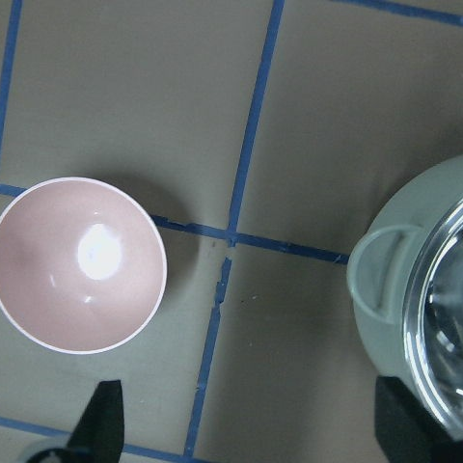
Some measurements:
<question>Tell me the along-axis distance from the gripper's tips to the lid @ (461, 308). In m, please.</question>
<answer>0.210 meters</answer>
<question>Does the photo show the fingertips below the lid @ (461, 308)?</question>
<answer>yes</answer>
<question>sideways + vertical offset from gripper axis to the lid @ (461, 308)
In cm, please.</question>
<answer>19.6 centimeters to the right, 2.8 centimeters down</answer>
